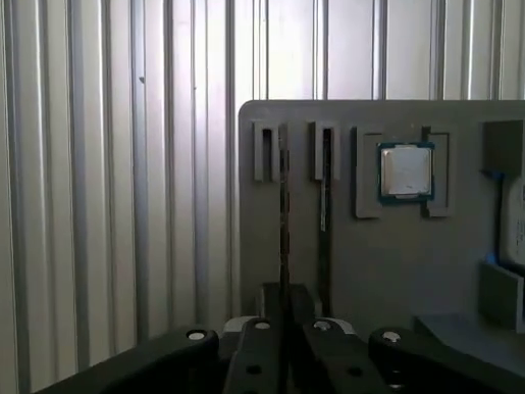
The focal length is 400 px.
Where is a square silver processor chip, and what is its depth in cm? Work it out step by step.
Pixel: (407, 163)
Edges: (406, 144), (407, 198)
Size in the image = sqrt((407 - 406)**2 + (198 - 144)**2) = 54 px
Real size ~ 3.4 cm
Distance = focal length * real size / size in the image = 400 * 3.4 / 54 = 25.2 cm
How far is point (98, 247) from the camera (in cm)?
26.2
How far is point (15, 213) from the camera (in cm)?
26.0
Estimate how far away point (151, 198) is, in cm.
26.2
